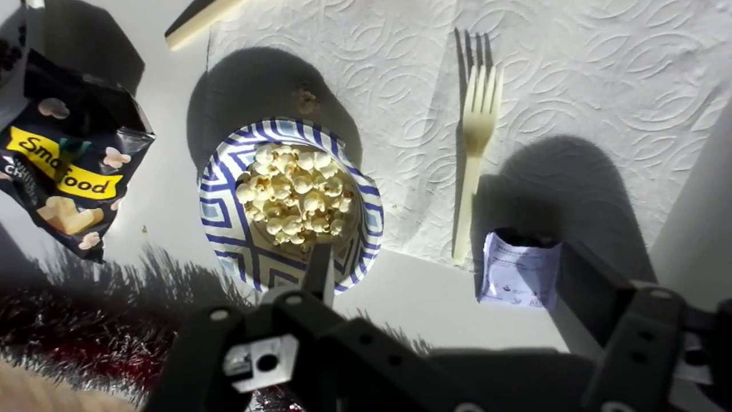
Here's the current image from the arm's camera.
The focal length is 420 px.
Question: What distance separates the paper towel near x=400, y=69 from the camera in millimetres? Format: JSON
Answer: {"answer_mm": 307}

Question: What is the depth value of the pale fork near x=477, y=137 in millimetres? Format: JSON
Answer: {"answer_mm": 308}

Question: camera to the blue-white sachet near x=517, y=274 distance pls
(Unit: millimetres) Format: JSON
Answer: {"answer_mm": 322}

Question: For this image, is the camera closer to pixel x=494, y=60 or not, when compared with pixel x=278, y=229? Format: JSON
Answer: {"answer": true}

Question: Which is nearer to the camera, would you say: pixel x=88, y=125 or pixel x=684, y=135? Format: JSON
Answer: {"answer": "pixel x=684, y=135"}

